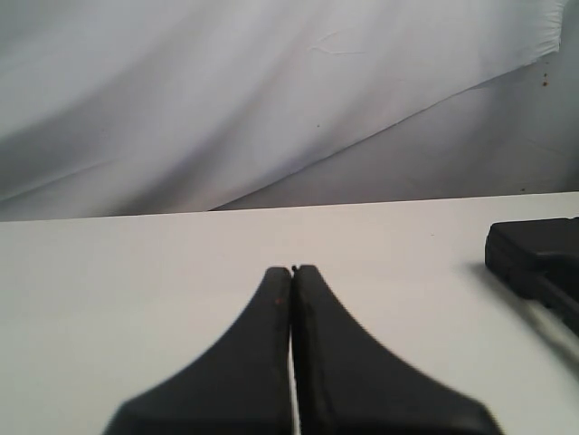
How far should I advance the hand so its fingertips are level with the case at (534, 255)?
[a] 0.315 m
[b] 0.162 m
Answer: [a]
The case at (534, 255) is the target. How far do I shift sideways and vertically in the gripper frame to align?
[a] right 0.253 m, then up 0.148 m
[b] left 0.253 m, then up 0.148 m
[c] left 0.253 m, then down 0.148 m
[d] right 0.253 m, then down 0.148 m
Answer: [d]
